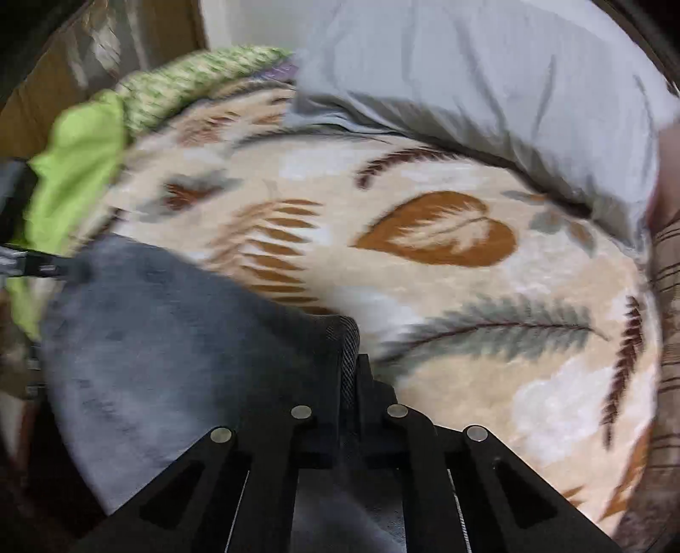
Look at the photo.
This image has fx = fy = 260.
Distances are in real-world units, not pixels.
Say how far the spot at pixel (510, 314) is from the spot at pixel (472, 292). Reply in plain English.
Looks like 40 millimeters.

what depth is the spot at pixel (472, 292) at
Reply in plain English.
Maybe 201 millimeters.

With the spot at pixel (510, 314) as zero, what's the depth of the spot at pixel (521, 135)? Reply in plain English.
My estimate is 34 millimeters.

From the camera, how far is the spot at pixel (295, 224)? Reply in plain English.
Its depth is about 253 millimeters.

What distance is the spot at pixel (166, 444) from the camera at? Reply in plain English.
It's 101 millimeters away.

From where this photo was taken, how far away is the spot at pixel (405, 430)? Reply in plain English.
The camera is 66 millimeters from the spot at pixel (405, 430).

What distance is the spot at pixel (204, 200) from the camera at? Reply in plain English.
Somewhere near 286 millimeters.

